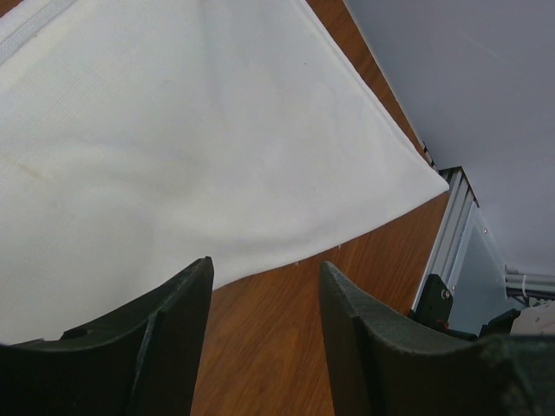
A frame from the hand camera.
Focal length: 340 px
So how far away from us is the spot at <98, 64> in this picture, in cm?
=> 21.7 centimeters.
How far off is the spot at <445, 55> from whoever took this picture, in cm?
=> 43.3 centimeters.
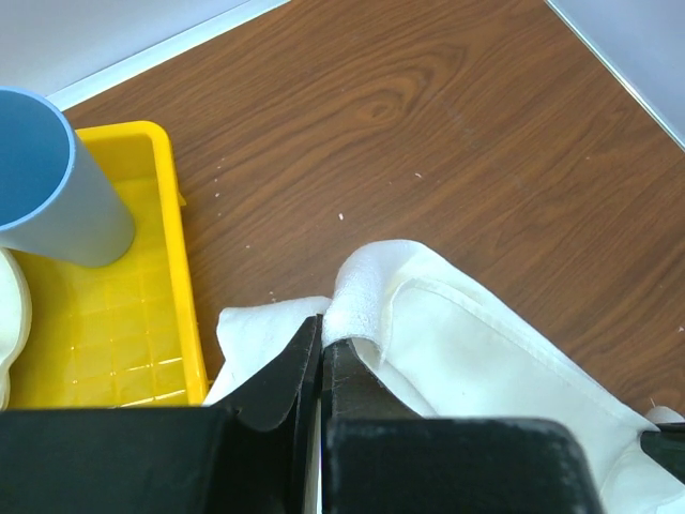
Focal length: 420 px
So how far away from us is the spot at <188, 343> in this picture, in cm?
=> 27.4 centimeters.
How far off is the spot at <501, 356> from whoever took this picture, in cm?
=> 28.7 centimeters.
